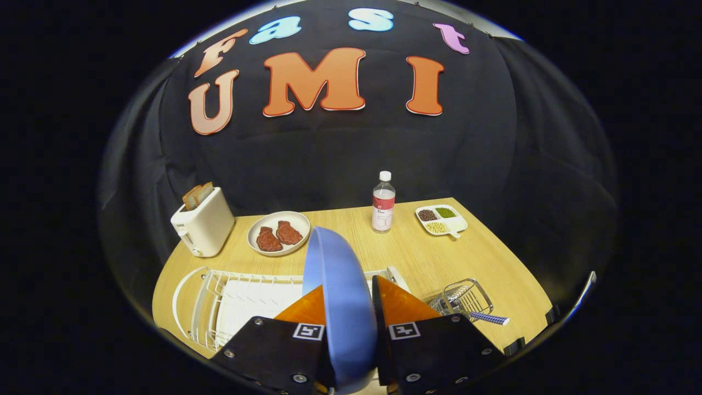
Give the depth of the point at (369, 323) relative to the camera. Answer: 73 millimetres.
Of the point at (260, 133) and the point at (445, 301), which one is farther from the camera? Answer: The point at (260, 133).
Determine whether the point at (473, 314) or the point at (381, 248) is closer to the camera. Answer: The point at (473, 314).
How far away from the viewer does the point at (266, 93) sit? Answer: 442 millimetres.
How long would a straight line from the point at (473, 314) to the point at (369, 323) be? Answer: 250 millimetres.
